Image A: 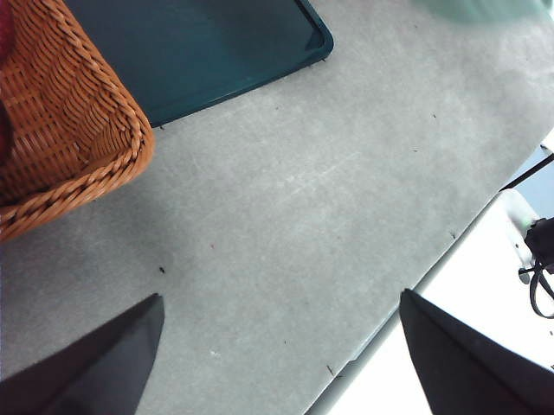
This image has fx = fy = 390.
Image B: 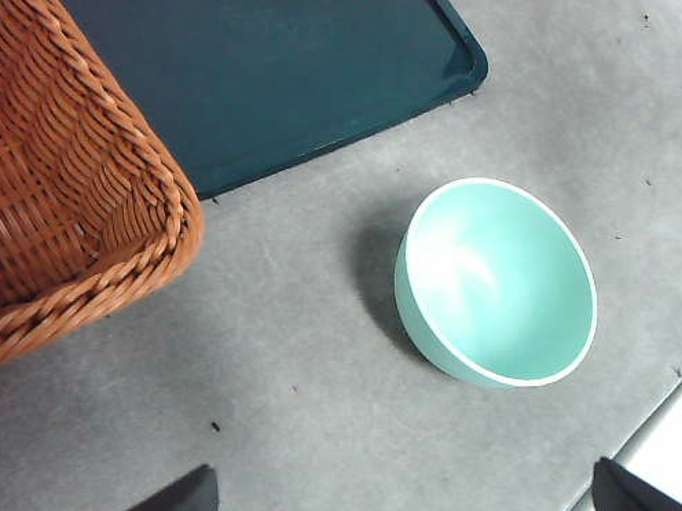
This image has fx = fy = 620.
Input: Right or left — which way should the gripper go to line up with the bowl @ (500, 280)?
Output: right
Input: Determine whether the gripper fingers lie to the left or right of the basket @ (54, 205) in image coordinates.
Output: right
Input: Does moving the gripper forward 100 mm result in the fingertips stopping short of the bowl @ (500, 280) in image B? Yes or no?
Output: yes
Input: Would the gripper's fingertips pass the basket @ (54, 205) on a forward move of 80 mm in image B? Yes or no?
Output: no
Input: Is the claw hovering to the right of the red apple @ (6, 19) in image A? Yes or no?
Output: yes
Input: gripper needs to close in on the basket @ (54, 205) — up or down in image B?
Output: up
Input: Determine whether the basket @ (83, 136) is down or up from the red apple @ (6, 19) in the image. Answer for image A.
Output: down
